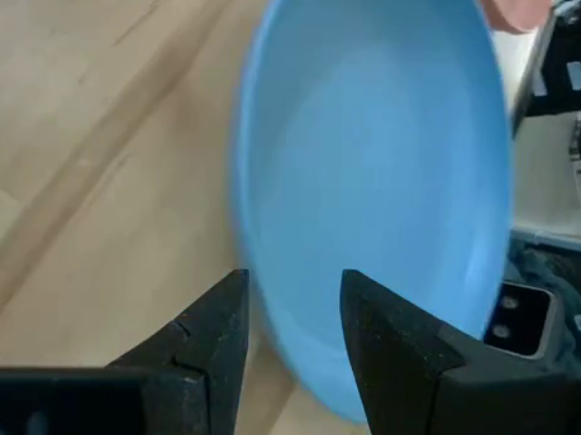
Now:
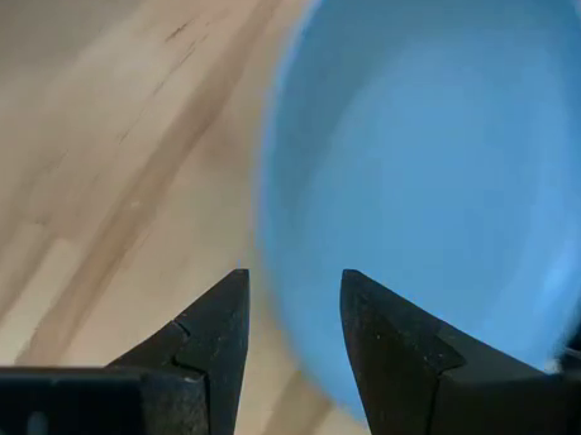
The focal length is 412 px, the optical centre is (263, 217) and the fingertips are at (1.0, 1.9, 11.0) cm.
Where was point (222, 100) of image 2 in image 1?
[186, 65]
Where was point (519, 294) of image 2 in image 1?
[443, 289]
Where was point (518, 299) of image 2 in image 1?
[442, 294]
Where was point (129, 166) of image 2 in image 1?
[83, 117]
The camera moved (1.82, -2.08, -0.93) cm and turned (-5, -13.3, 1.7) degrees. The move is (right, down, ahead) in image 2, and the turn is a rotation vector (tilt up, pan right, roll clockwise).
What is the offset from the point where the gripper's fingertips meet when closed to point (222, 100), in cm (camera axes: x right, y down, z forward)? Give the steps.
Match in image 1: (186, 65)
Lens distortion: small
Without the rotation = (186, 65) rotated by (5, 13.3, -1.7) degrees = (276, 27)
Shift in y = 27 − 100 = -73 px
Pixels from centre = 27 − 217 = -190 px
Depth = (focal length × move down − pixels from centre × move ahead) / shift = (412 × (-2.08) − (-190) × (-0.93)) / (-73) = (-856.96 − 176.7) / (-73) = -1033.66 / (-73) = 14.2 cm
Right of the camera = (x − centre x) × depth / focal length = (222 − 263) × 14.2 / 412 = -1.4 cm
Down from the camera = (y − centre y) × depth / focal length = (100 − 217) × 14.2 / 412 = -4.0 cm
From the fingertips = (right, down, depth) − fingertips = (-1.4, -4.0, 14.2) − (1.0, 1.9, 11.0) = (-2.4, -5.9, 3.2) cm
Would the fingertips close on that exact spot? no
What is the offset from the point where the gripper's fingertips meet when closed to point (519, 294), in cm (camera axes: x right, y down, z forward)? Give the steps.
Match in image 1: (443, 289)
Lens distortion: small
Without the rotation = (443, 289) rotated by (5, 13.3, -1.7) degrees = (571, 252)
Shift in x = 571 − 519 = 52 px
Pixels from centre = 571 − 263 = 308 px
Depth = (focal length × move right − pixels from centre × move ahead) / shift = (412 × 1.82 − 308 × (-0.93)) / 52 = (749.84 − (-286.44)) / 52 = 1036.28 / 52 = 19.9 cm
Right of the camera ≈ 12.5 cm
Down from the camera ≈ 3.8 cm
From the fingertips = (right, down, depth) − fingertips = (12.5, 3.8, 19.9) − (1.0, 1.9, 11.0) = (11.5, 1.9, 8.9) cm
Would the fingertips close on that exact spot? no
